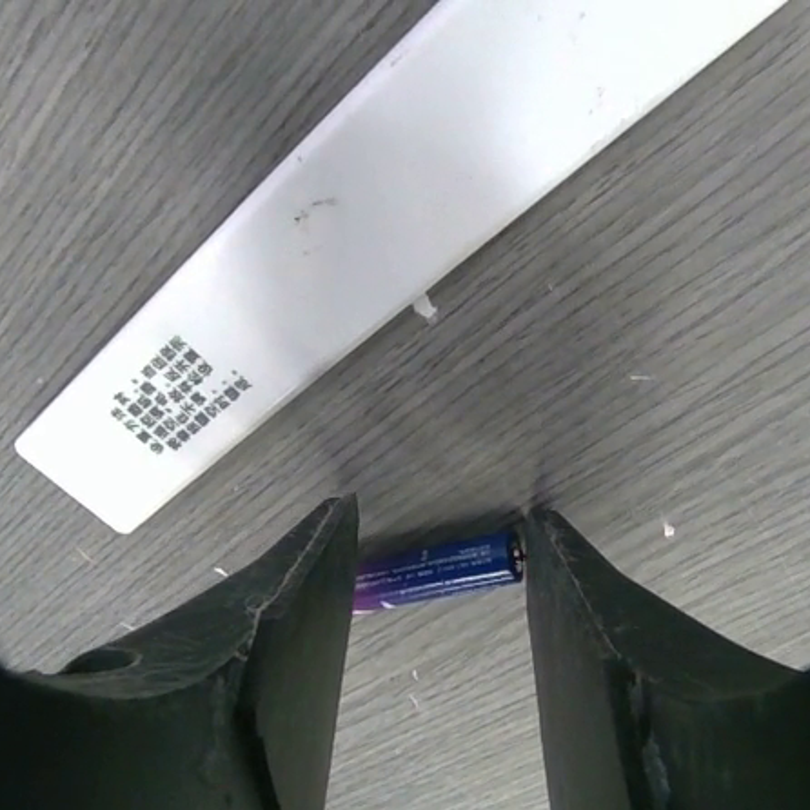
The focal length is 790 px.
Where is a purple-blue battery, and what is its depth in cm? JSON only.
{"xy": [474, 563], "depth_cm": 15.2}
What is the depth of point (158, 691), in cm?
6.1
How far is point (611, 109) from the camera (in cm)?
10.5
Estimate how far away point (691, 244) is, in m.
0.117
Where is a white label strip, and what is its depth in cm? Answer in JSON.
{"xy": [516, 82], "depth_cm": 10.5}
